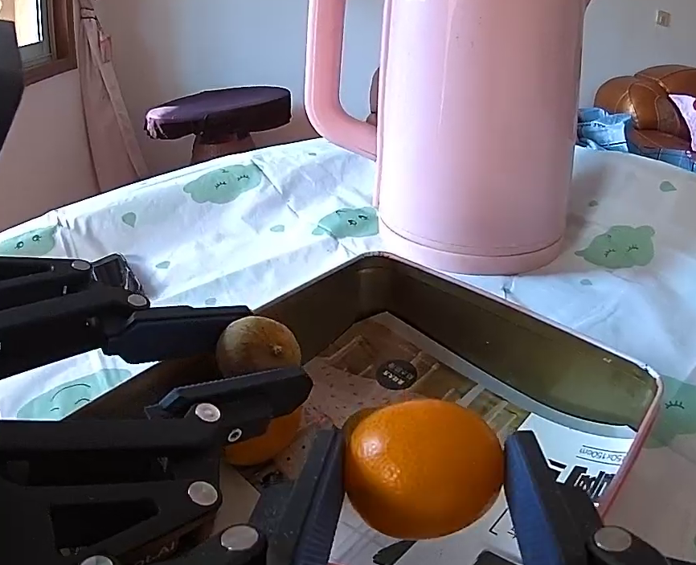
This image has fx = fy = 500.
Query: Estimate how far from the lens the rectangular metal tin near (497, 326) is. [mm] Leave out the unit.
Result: 204
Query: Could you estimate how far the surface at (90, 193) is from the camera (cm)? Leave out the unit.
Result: 197.6
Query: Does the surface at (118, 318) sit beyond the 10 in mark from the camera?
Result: Nope.
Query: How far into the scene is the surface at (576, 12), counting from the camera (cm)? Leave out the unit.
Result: 24.2
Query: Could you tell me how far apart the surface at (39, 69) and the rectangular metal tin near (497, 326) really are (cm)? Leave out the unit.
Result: 199.9
